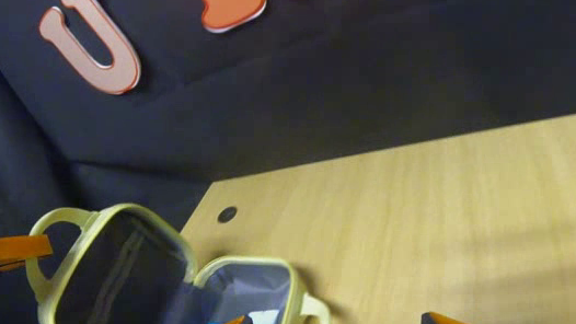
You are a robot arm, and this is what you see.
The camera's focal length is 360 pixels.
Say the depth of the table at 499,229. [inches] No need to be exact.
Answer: Roughly 17in from the viewpoint.
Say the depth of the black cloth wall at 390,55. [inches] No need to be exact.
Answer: Roughly 20in from the viewpoint.
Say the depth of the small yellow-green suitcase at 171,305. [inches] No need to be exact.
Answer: Roughly 20in from the viewpoint.
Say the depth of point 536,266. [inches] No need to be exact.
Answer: Roughly 14in from the viewpoint.
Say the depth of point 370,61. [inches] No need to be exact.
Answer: Roughly 20in from the viewpoint.
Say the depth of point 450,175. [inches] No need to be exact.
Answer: Roughly 22in from the viewpoint.
